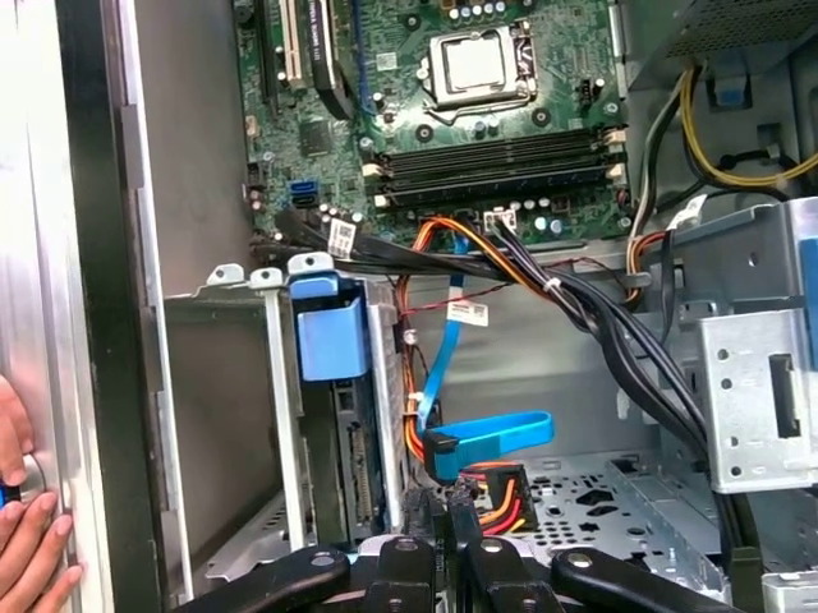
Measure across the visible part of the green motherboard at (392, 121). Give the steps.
Actual size ≈ 24.3 cm
Edges: (246, 121), (621, 121)
Size in pixels = 621 − 246 = 375 px
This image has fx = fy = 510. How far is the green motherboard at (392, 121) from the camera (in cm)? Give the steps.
Distance = focal length × actual size / size in pixels = 510 × 24.3 / 375 = 33.0 cm
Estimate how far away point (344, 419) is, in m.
0.196
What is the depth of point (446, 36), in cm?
32.3
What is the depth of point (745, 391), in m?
0.171
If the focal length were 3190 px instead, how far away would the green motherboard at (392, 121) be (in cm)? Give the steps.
Distance = focal length × actual size / size in pixels = 3190 × 24.3 / 375 = 206.7 cm
